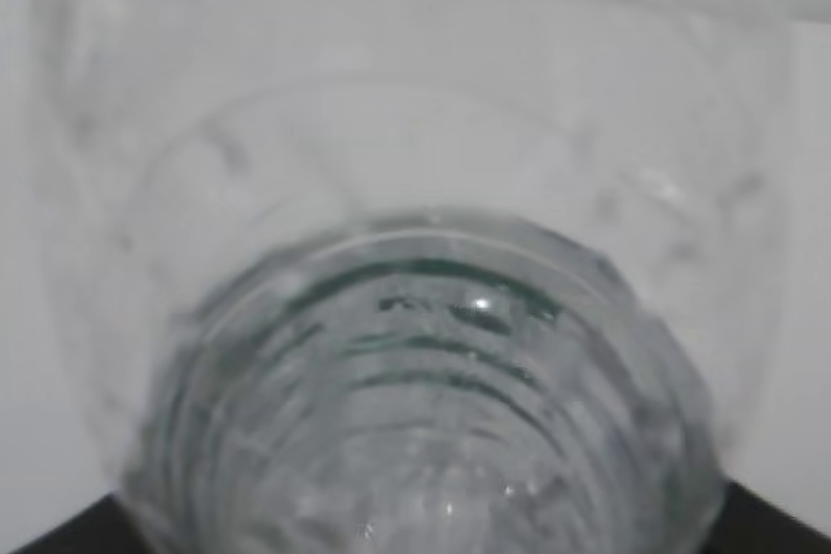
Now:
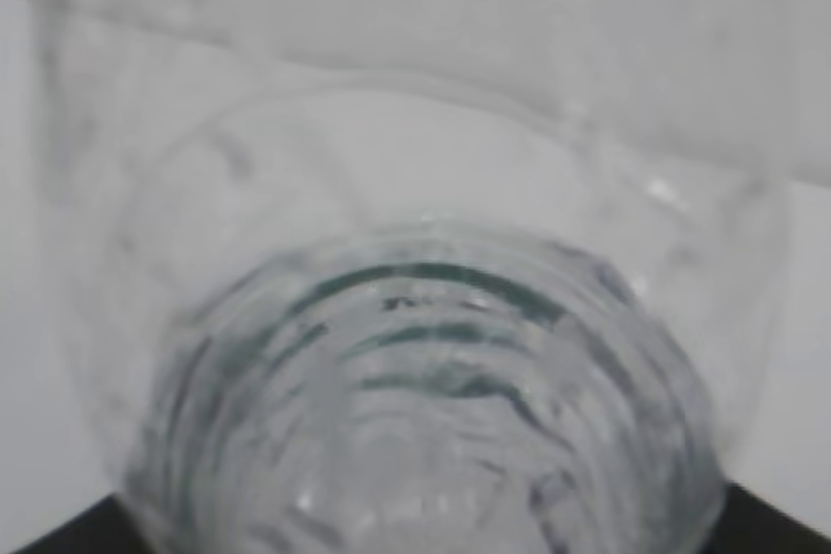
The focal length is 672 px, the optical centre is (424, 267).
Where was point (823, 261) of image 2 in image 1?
[825, 80]
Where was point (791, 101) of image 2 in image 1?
out of view
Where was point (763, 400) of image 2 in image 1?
[774, 216]
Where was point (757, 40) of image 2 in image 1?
out of view
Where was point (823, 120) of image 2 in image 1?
out of view
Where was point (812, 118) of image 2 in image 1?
out of view
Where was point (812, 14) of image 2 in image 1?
out of view
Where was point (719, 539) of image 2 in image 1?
on the gripper
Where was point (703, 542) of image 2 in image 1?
on the gripper
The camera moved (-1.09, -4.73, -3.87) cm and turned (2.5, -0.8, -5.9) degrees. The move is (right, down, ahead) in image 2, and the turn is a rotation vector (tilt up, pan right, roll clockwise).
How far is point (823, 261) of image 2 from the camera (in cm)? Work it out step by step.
In image 1: (825, 80)
Lens distortion: small
Corrected for the turn = (825, 80) rotated by (-2.5, 0.8, 5.9) degrees = (849, 152)
Parallax in y = 152 - 261 = -109 px
Pixels from centre = 152 - 267 = -115 px
Depth = (focal length * move down - pixels from centre * move ahead) / parallax = (672 * (-4.73) - (-115) * (-3.87)) / (-109) = (-3178.56 - 445.05) / (-109) = -3623.61 / (-109) = 33.2 cm
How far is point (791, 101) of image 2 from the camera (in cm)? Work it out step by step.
In image 1: out of view, so can't triangulate
Depth by eye ≈ 38.3 cm
